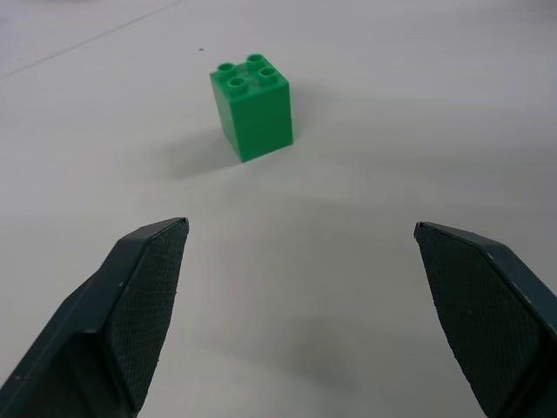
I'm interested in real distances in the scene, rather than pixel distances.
- how far away is pixel (265, 140) from pixel (486, 357)
Use a full sentence.
- The direct distance between pixel (486, 357) and pixel (265, 140) works out to 14.3 centimetres.
- Which one's nearer, pixel (457, 296) or pixel (316, 215)? Use a full sentence.
- Of pixel (457, 296) and pixel (316, 215), the camera is closer to pixel (457, 296).
- How far does the camera sit from pixel (266, 347)? Use a full sentence.
- The distance from the camera to pixel (266, 347) is 11.7 centimetres.
- Along the viewing direction, how far away is pixel (223, 202)? Use a full sentence.
- The depth at pixel (223, 202) is 16.9 centimetres.
- Compare pixel (486, 357) with pixel (265, 140): which one is closer to the camera? Use a full sentence.
- In the comparison between pixel (486, 357) and pixel (265, 140), the closer to the camera is pixel (486, 357).
- Camera-to-pixel (305, 396) range? Use a full sentence.
- From the viewpoint of this photo, pixel (305, 396) is 10.7 centimetres away.
- What's the length of the vector from pixel (266, 347) to pixel (457, 296)? Use a full sentence.
- Taking depth into account, pixel (266, 347) and pixel (457, 296) are 6.5 centimetres apart.
